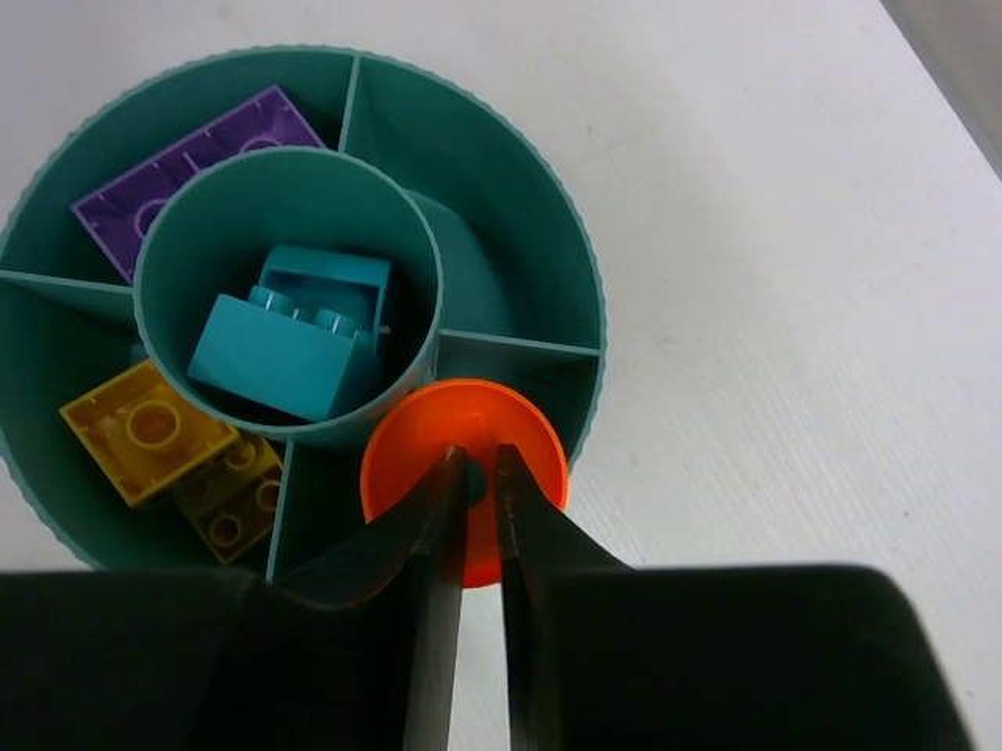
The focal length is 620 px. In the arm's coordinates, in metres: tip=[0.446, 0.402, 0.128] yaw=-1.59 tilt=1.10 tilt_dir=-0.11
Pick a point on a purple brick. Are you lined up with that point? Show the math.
Purple brick: pixel (122, 207)
Spot straight below the gripper: (482, 460)
Gap right in the image ≈ -0.093 m
Gap up in the image ≈ 0.067 m
Image right, in the arm's axes = (cos(yaw), sin(yaw)) = (cos(-1.59), sin(-1.59)) = (-0.019, -1.000)
Image up, in the arm's axes = (-sin(yaw), cos(yaw)) = (1.000, -0.019)
Move = gap right × image right + gap up × image up = -0.093 × (-0.019, -1.000) + 0.067 × (1.000, -0.019) = (0.069, 0.092) m
Goal = tip + move = (0.446, 0.402) + (0.069, 0.092) = (0.515, 0.494) m
Length of the move = √(0.069² + 0.092²) = 0.115 m
Lined up (within 0.02 m)? 0.115 ≥ 0.02, so no
